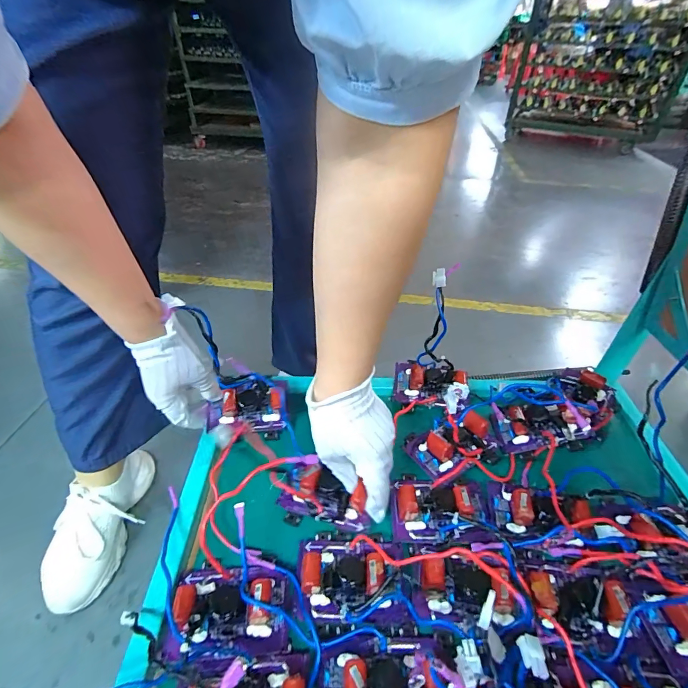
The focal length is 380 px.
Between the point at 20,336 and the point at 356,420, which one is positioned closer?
the point at 356,420

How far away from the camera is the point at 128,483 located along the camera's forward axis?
0.599 m

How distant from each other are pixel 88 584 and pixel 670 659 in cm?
63.7

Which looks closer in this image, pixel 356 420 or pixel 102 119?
pixel 356 420

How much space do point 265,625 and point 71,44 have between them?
1.768ft

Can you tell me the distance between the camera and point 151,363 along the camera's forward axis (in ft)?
1.356

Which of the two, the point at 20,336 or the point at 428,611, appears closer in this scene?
the point at 428,611

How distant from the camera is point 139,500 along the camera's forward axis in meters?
0.634

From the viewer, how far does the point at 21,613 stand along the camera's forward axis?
51.2 centimetres

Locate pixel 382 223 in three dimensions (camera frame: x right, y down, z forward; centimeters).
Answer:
(2.5, -7.9, 25.3)

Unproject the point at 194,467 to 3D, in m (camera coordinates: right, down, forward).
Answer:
(-0.163, 0.135, 0.418)

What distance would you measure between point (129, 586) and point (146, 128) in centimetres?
59.7

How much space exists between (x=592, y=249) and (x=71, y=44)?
6.010 ft

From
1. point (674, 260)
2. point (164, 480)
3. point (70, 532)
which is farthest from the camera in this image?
point (164, 480)

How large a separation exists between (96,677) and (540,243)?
2022mm

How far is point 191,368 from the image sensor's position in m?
0.417

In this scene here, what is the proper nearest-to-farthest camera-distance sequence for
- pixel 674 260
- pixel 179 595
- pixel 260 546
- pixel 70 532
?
pixel 179 595 → pixel 260 546 → pixel 674 260 → pixel 70 532

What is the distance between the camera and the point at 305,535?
38.6cm

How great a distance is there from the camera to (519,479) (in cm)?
42.9

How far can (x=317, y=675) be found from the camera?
28.9cm

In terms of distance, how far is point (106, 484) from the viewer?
0.551 metres

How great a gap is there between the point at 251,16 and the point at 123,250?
0.923 feet

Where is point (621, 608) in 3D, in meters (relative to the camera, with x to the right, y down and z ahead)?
(0.224, 0.214, 0.308)
